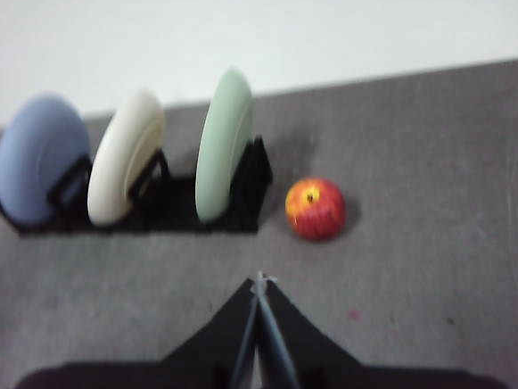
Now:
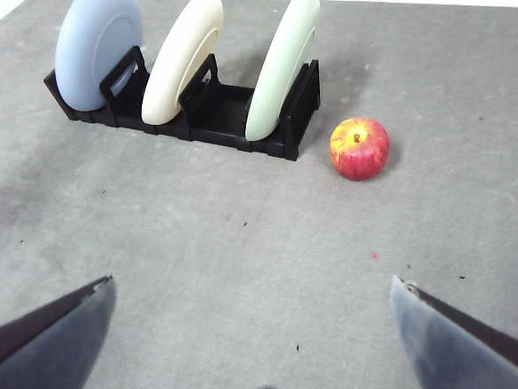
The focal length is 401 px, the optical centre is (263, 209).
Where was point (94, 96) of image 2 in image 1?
[43, 209]
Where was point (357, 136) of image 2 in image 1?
[310, 196]
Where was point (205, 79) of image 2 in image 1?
[156, 173]
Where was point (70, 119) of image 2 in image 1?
[21, 235]
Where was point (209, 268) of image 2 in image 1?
hidden
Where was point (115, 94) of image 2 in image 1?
[65, 204]
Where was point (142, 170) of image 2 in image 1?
[96, 272]
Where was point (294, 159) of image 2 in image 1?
[254, 232]
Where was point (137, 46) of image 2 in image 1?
[85, 156]
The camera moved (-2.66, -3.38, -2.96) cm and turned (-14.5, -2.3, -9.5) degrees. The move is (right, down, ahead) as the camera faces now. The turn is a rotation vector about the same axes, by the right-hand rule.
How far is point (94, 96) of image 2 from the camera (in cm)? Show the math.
Same point in image 1: (43, 209)
Lens distortion: small
Corrected for the turn = (43, 209) rotated by (14.5, 2.3, 9.5) degrees = (66, 70)
Parallax in x = 66 - 94 = -28 px
Pixels from centre = 66 - 263 = -197 px
Depth = (focal length × move right - pixels from centre × move ahead) / parallax = (401 × (-2.66) - (-197) × (-2.96)) / (-28) = (-1066.66 - 583.12) / (-28) = -1649.78 / (-28) = 58.9 cm
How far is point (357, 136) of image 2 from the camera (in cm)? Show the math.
Same point in image 1: (310, 196)
Lens distortion: small
Corrected for the turn = (310, 196) rotated by (14.5, 2.3, 9.5) degrees = (339, 101)
Parallax in y = 101 - 136 = -35 px
Pixels from centre = 101 - 209 = -108 px
Depth = (focal length × move down - pixels from centre × move ahead) / parallax = (401 × (-3.38) - (-108) × (-2.96)) / (-35) = (-1355.38 - 319.68) / (-35) = -1675.06 / (-35) = 47.9 cm
